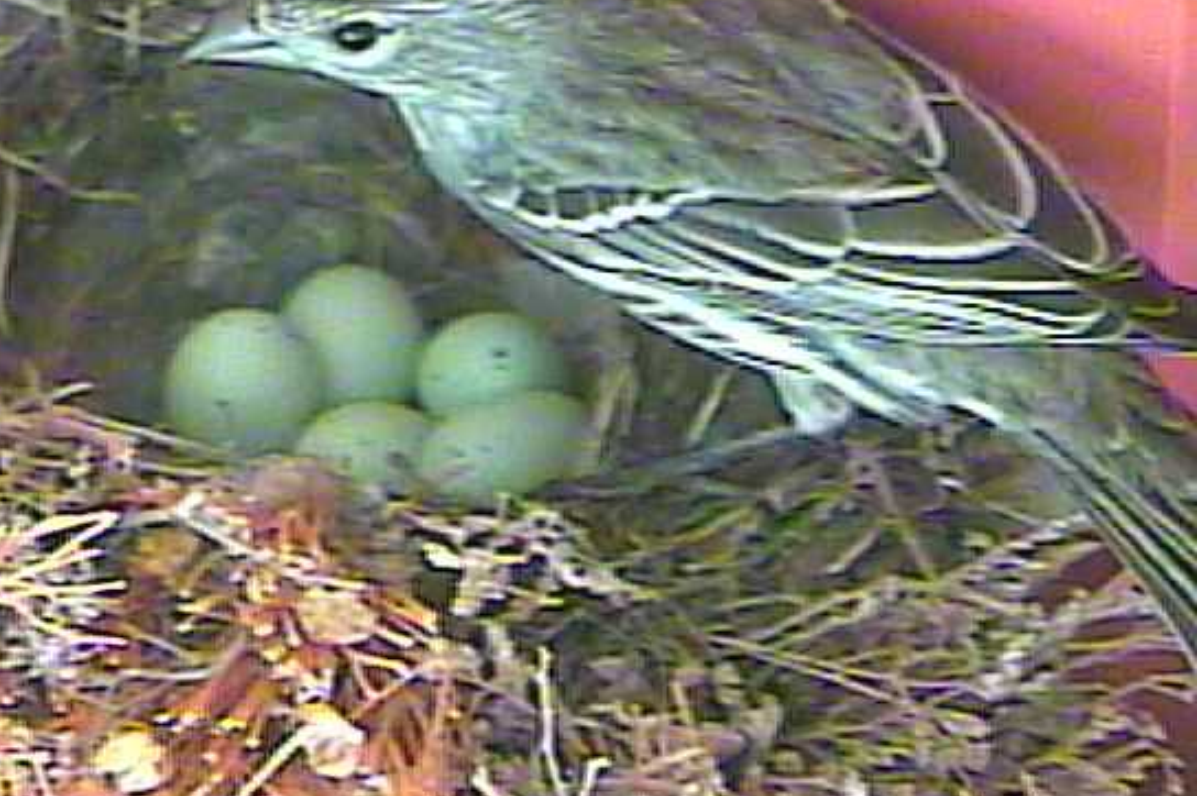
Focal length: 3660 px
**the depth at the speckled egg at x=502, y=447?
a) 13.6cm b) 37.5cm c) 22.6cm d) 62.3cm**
b

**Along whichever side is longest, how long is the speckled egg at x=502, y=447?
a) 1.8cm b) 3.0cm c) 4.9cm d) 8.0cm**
a

